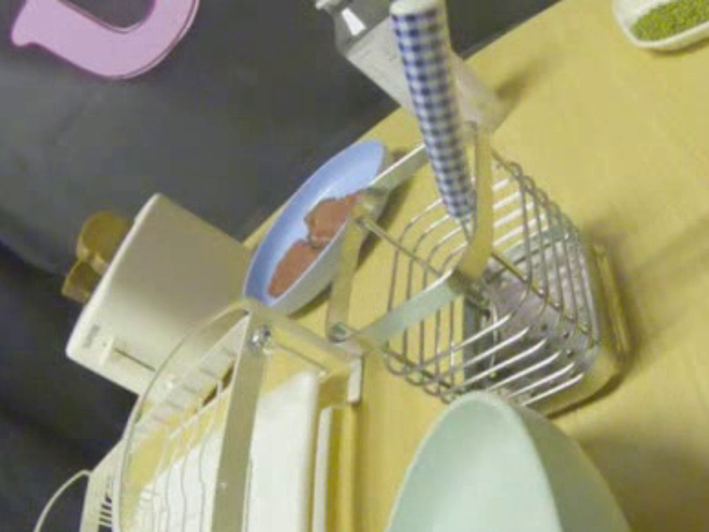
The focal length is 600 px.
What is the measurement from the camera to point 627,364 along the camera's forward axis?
21.4 cm

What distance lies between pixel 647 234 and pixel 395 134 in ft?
1.323

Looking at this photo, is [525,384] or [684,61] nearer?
[525,384]

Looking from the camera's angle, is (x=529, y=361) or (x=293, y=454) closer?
(x=529, y=361)

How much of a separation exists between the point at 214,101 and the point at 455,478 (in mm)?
789

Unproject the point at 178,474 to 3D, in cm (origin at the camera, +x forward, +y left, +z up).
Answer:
(54.9, 19.3, -21.4)

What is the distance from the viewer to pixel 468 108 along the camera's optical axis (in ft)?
1.418

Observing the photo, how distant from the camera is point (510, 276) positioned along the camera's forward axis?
0.198 m

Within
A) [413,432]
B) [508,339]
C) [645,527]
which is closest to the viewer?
[645,527]

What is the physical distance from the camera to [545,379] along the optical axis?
221 mm

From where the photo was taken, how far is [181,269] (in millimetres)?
609

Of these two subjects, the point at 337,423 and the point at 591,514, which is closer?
the point at 591,514

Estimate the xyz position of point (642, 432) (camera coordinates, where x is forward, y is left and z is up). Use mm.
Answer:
(190, -102, -69)

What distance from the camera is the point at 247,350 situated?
13.58 inches

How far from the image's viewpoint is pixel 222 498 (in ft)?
0.887

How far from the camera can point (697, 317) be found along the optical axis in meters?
0.200

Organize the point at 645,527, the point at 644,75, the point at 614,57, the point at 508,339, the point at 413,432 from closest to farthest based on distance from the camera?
the point at 645,527 < the point at 508,339 < the point at 413,432 < the point at 644,75 < the point at 614,57

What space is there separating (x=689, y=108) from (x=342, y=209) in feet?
1.041

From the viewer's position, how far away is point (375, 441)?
32.9 cm

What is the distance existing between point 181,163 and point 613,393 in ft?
2.839

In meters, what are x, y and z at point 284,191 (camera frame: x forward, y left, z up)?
(0.956, 0.119, 0.136)

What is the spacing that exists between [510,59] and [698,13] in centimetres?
23.0

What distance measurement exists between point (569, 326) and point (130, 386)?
504 millimetres
